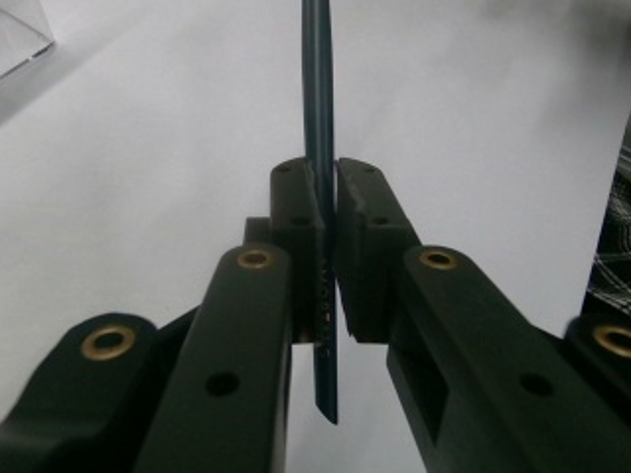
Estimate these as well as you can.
Is the point at x=511, y=119 further back in the scene than the point at x=81, y=73?
A: No
B: Yes

B

Tell me if the point at x=243, y=44 is beyond 200 millimeters from the camera.
A: No
B: Yes

B

How far back from the lens is the point at x=227, y=369?
A: 116 millimeters
B: 242 millimeters
C: 27 millimeters
D: 56 millimeters

D

Where along the depth axis is the point at x=322, y=418, counting from the camera?
A: 348 millimeters
B: 108 millimeters
C: 160 millimeters
D: 236 millimeters

C

Which one is deeper in the image, the point at x=521, y=99 or the point at x=357, y=282?
A: the point at x=521, y=99
B: the point at x=357, y=282

A

